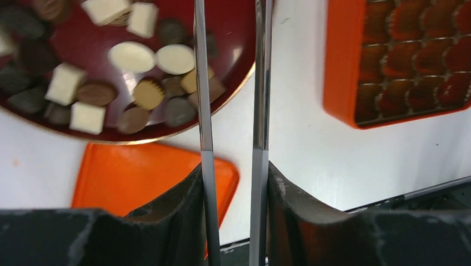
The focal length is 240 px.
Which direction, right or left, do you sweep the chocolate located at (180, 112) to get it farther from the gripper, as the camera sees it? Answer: left
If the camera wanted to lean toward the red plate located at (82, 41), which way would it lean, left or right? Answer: left
